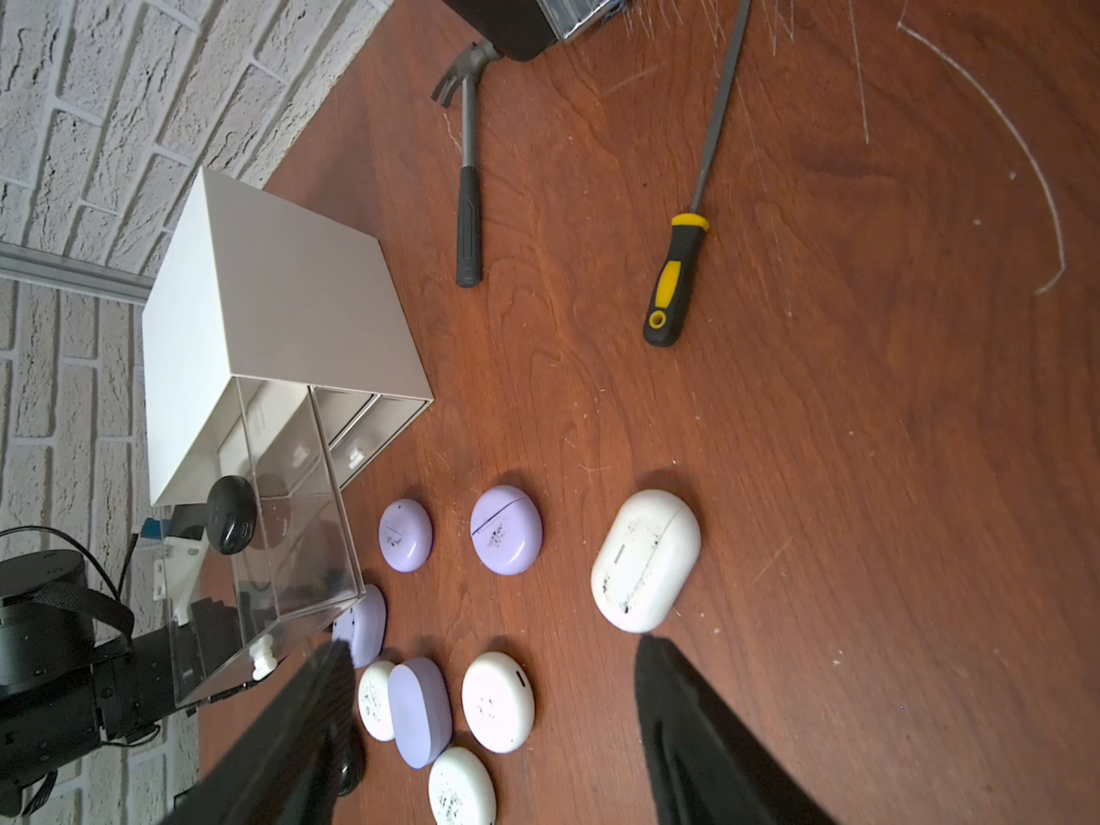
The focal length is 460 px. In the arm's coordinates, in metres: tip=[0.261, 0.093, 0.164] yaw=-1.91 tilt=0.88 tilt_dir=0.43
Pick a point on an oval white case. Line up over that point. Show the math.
Oval white case: at (654, 540)
Spot straight below the gripper: (719, 557)
Offset right in the image ~ -0.022 m
Offset up in the image ~ 0.007 m
Image right, in the arm's axes = (cos(yaw), sin(yaw)) = (cos(-1.91), sin(-1.91)) = (-0.333, -0.943)
Image up, in the arm's axes = (-sin(yaw), cos(yaw)) = (0.943, -0.333)
Move = offset right * image right + offset up * image up = -0.022 * (-0.333, -0.943) + 0.007 * (0.943, -0.333) = (0.014, 0.018) m
Target = tip + move = (0.261, 0.093) + (0.014, 0.018) = (0.275, 0.111) m
Distance to move = sqrt(0.014**2 + 0.018**2) = 0.023 m
Lined up to begin with (within 0.02 m)? 0.023 >= 0.02, so no
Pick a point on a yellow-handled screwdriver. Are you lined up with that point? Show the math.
Yellow-handled screwdriver: at (663, 324)
Spot straight below the gripper: (719, 557)
Offset right in the image ~ -0.017 m
Offset up in the image ~ 0.103 m
Image right, in the arm's axes = (cos(yaw), sin(yaw)) = (cos(-1.91), sin(-1.91)) = (-0.333, -0.943)
Image up, in the arm's axes = (-sin(yaw), cos(yaw)) = (0.943, -0.333)
Move = offset right * image right + offset up * image up = -0.017 * (-0.333, -0.943) + 0.103 * (0.943, -0.333) = (0.103, -0.018) m
Target = tip + move = (0.261, 0.093) + (0.103, -0.018) = (0.364, 0.075) m
Distance to move = sqrt(0.103**2 + (-0.018)**2) = 0.105 m
Lined up (within 0.02 m)? 0.105 >= 0.02, so no
